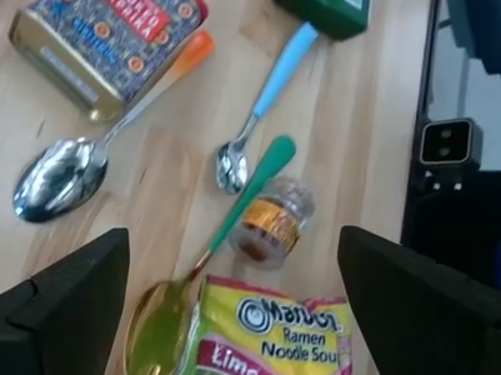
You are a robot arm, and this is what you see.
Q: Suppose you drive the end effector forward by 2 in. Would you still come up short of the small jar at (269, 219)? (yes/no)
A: yes
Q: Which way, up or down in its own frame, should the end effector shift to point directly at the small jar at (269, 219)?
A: down
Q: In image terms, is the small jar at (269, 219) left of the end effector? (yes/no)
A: no
